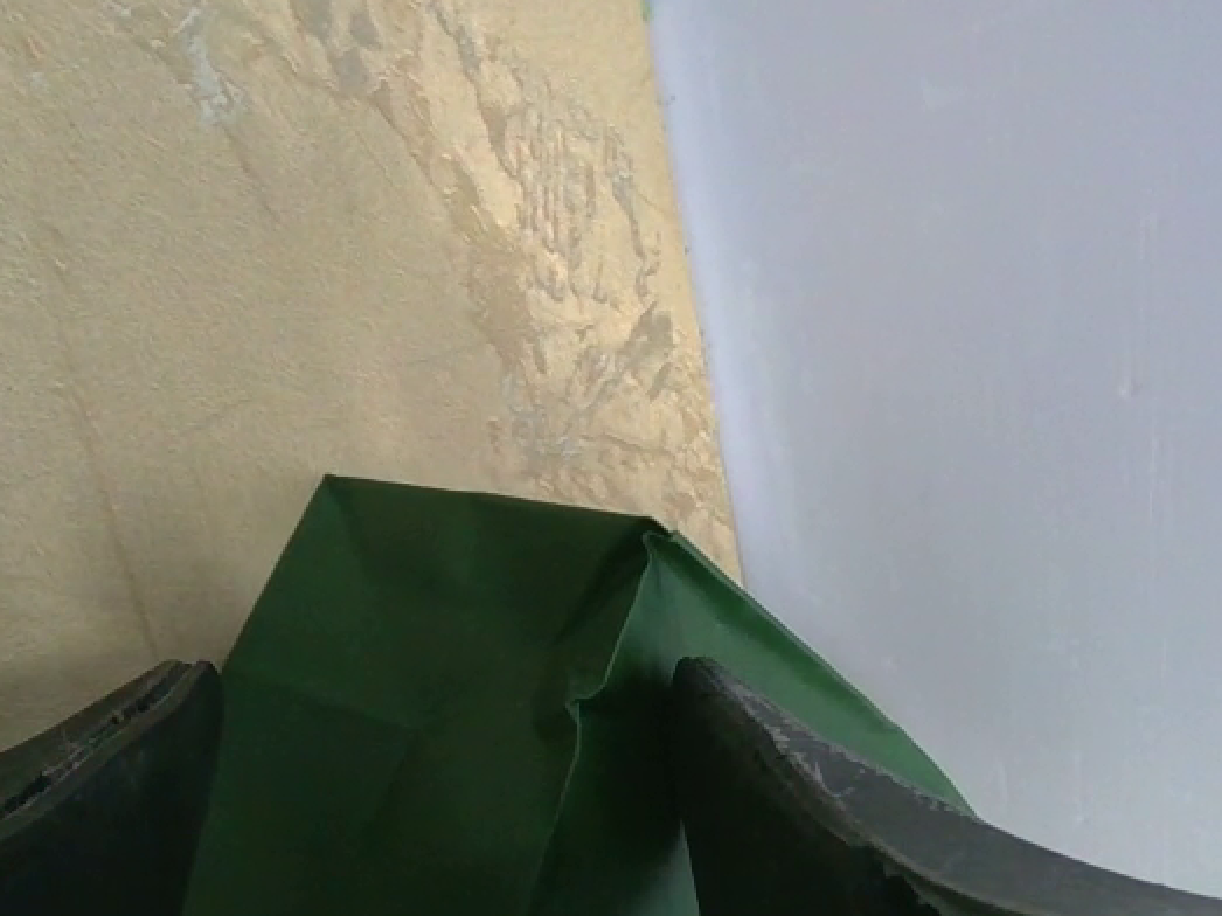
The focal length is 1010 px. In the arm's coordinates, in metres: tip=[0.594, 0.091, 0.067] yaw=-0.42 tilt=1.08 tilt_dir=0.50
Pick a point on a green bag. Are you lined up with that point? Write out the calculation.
Green bag: pixel (438, 912)
Going straight down, the gripper lands at: (441, 675)
Gap right in the picture ~ -0.014 m
Gap up in the picture ~ -0.027 m
Picture right, in the arm's axes = (cos(yaw), sin(yaw)) = (cos(-0.42), sin(-0.42)) = (0.913, -0.408)
Picture up, in the arm's axes = (-sin(yaw), cos(yaw)) = (0.408, 0.913)
Move = gap right * picture right + gap up * picture up = -0.014 * (0.913, -0.408) + (-0.027) * (0.408, 0.913) = (-0.024, -0.019) m
Target = tip + move = (0.594, 0.091) + (-0.024, -0.019) = (0.570, 0.072) m
Distance to move = sqrt((-0.024)**2 + (-0.019)**2) = 0.031 m
Lined up (within 0.02 m)? 0.031 >= 0.02, so no
